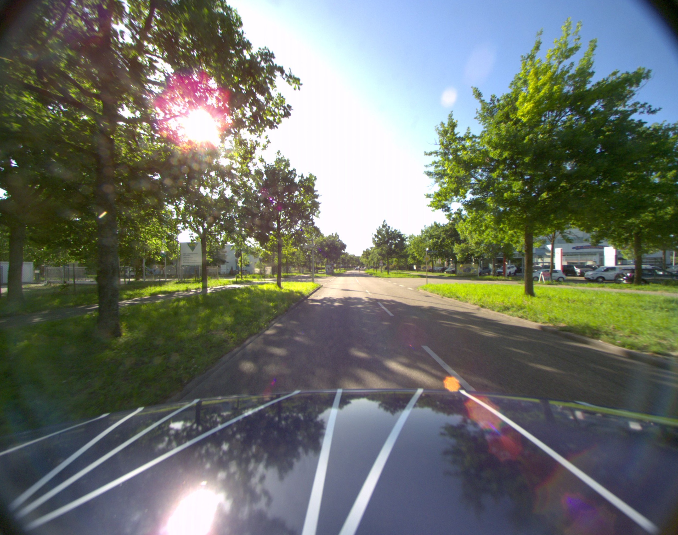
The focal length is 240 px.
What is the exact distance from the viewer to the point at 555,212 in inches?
313

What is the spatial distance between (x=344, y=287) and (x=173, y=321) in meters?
14.3

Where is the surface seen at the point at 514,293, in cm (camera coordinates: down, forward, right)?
(119, 1200, 879)

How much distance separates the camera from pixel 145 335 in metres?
5.45

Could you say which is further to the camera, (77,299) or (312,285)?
(312,285)

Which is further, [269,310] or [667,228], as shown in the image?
[667,228]

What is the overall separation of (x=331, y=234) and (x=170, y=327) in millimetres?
62541

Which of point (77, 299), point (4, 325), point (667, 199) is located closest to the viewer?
point (4, 325)

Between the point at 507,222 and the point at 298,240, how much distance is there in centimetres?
1136

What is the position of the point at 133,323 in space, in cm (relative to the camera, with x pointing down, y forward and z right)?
(150, 669, -580)

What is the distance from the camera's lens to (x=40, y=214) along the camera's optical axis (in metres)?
10.9

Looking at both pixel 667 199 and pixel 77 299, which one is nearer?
pixel 77 299

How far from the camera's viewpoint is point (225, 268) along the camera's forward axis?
167ft

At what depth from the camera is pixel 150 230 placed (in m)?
17.0

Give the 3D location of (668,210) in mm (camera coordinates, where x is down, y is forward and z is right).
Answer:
(-3320, 13172, 18151)

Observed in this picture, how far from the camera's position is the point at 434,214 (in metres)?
11.7

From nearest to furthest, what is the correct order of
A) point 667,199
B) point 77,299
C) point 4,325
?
1. point 4,325
2. point 77,299
3. point 667,199

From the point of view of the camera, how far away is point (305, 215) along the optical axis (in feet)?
58.8

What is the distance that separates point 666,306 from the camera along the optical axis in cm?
847

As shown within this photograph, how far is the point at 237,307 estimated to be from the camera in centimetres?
975

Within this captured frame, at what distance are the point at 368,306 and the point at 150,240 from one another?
19945 mm

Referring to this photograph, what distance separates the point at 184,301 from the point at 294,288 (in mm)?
7070

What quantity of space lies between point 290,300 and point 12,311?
9367 millimetres
